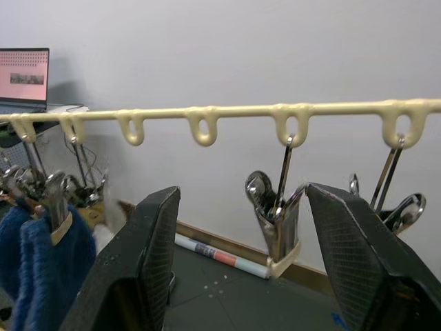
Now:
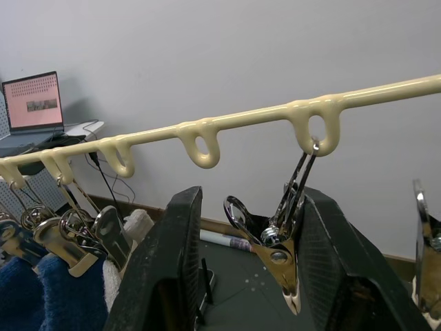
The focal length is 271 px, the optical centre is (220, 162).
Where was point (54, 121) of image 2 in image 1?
[37, 98]
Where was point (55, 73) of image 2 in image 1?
[48, 50]
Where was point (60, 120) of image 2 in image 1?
[43, 98]
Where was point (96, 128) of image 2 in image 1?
[80, 112]
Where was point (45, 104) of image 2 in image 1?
[31, 79]
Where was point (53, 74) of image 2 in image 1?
[45, 50]
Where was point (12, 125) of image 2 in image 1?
out of view
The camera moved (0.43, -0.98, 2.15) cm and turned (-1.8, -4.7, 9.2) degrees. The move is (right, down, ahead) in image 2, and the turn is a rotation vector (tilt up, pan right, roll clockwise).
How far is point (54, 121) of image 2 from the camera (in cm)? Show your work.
In image 1: (37, 98)
Lens distortion: small
Without the rotation = (37, 98) rotated by (1.8, 4.7, -9.2) degrees = (59, 120)
Disparity in x = 59 - 54 = 5 px, too small to triangulate
Depth ≈ 102.3 cm
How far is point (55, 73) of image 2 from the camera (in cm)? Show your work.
In image 1: (48, 50)
Lens distortion: small
Without the rotation = (48, 50) rotated by (1.8, 4.7, -9.2) degrees = (60, 72)
Disparity in x = 60 - 55 = 5 px, too small to triangulate
Depth ≈ 100.1 cm
